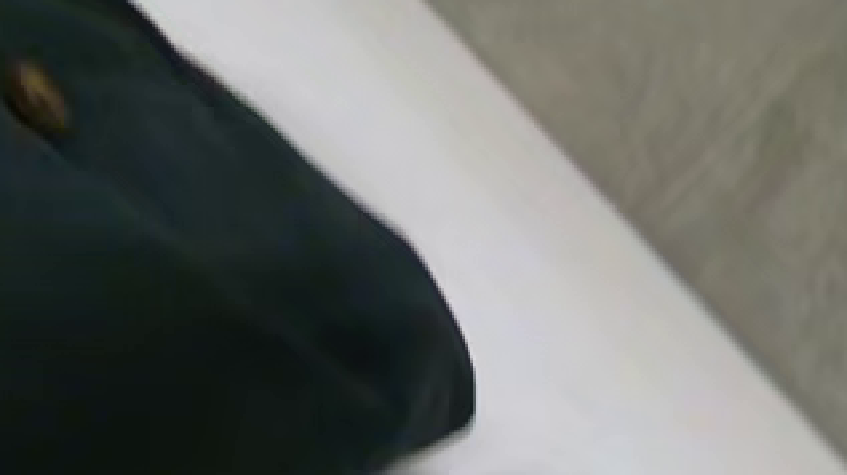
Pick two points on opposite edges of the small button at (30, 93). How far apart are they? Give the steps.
Real size ≈ 1.6 cm
Opposite edges: (6, 68), (66, 129)
Apparent size = sqrt((66 - 6)^2 + (129 - 68)^2) = 86 px
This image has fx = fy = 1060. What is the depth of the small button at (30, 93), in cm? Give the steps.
Depth = focal length * real size / apparent size = 1060 * 1.6 / 86 = 19.7 cm
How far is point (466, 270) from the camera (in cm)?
45.9
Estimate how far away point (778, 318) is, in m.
0.654
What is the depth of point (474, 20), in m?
0.765
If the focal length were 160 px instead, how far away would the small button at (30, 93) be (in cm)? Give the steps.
Depth = focal length * real size / apparent size = 160 * 1.6 / 86 = 3.0 cm
